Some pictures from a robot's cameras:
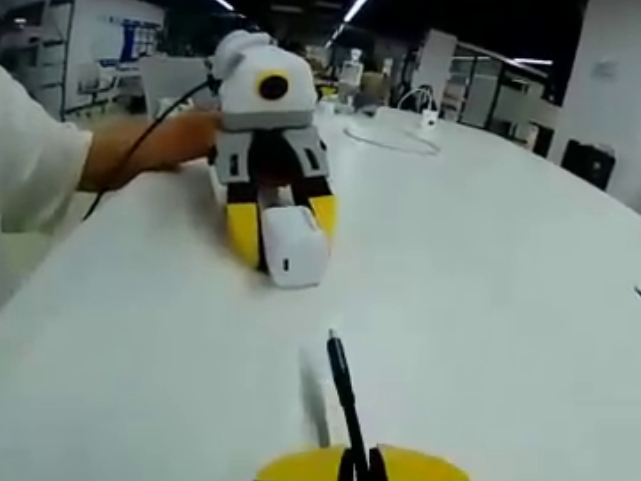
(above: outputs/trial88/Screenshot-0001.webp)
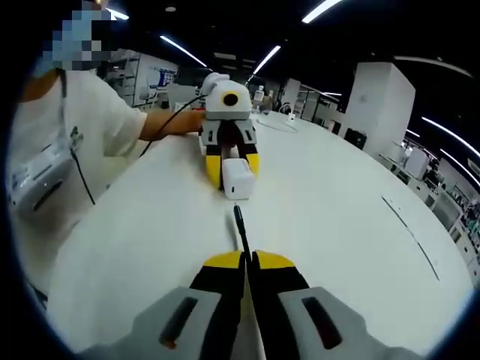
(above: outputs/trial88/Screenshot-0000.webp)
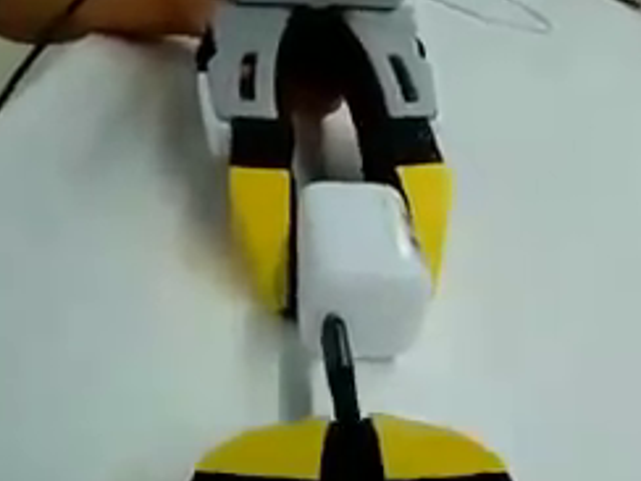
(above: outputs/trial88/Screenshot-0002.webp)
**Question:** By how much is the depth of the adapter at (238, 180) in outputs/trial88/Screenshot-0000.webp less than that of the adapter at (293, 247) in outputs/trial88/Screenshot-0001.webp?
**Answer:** 3.7 centimeters

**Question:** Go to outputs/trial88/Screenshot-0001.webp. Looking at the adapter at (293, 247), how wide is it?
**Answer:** 4.0 centimeters

